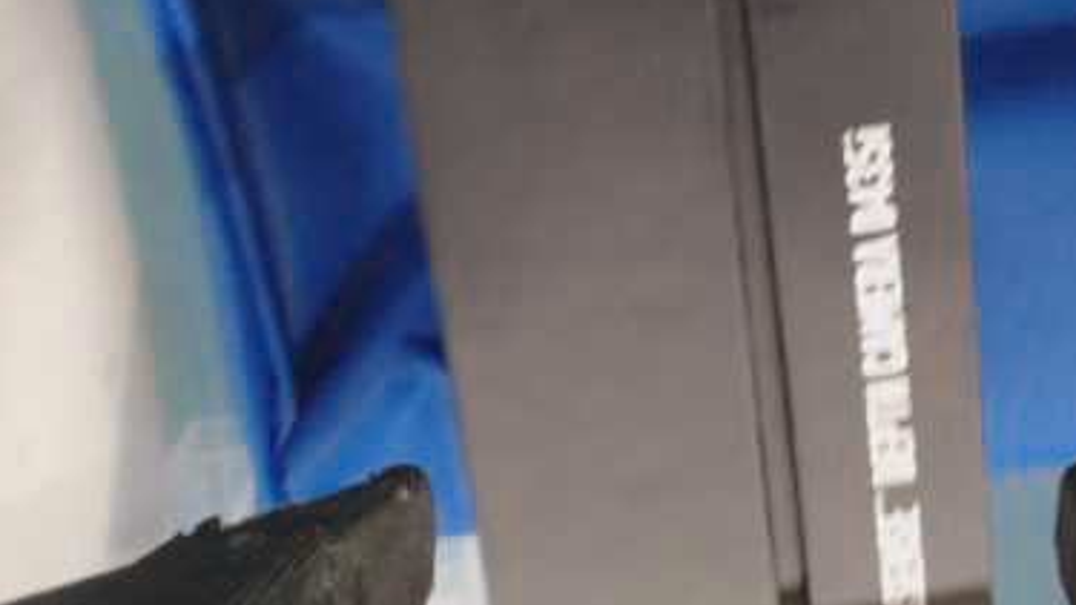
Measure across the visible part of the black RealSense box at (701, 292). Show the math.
Actual size ≈ 5.2 cm
Edge pixels: (449, 320), (968, 263)
Size in the image = √((968 − 449)² + (320 − 263)²) = 522 px
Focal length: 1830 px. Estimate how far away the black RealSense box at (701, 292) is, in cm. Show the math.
Depth = focal length × actual size ÷ size in the image = 1830 × 5.2 ÷ 522 = 18.2 cm
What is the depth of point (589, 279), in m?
0.181
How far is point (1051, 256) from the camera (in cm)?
28.3
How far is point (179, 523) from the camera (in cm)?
23.2
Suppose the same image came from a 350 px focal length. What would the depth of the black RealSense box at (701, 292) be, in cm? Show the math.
Depth = focal length × actual size ÷ size in the image = 350 × 5.2 ÷ 522 = 3.5 cm
